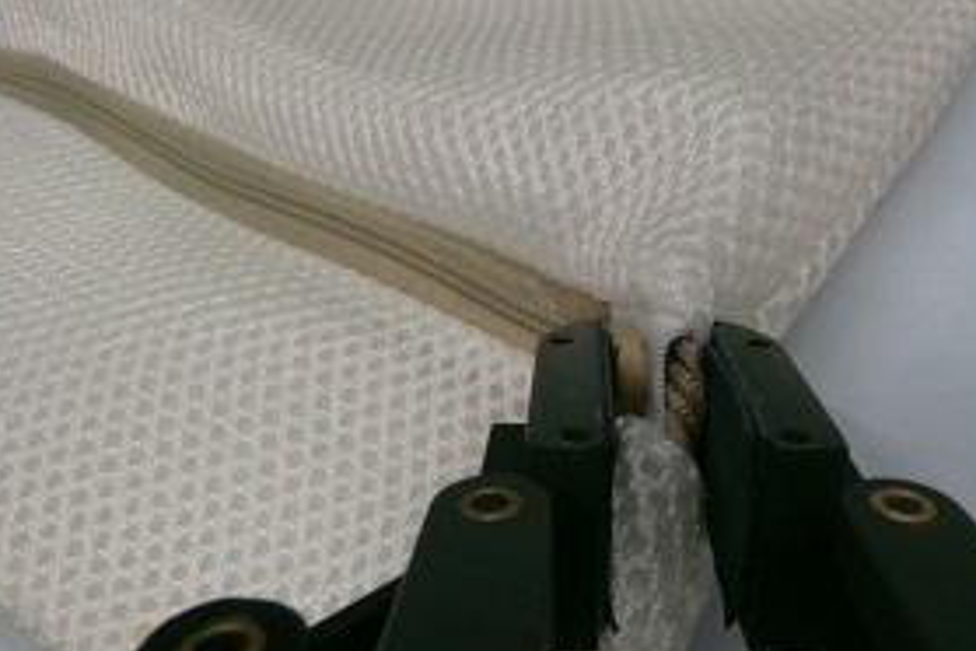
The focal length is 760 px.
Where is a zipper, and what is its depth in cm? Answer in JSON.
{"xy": [421, 260], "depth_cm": 12.9}
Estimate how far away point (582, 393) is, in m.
0.082
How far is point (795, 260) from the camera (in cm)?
11.3
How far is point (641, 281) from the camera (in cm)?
10.4
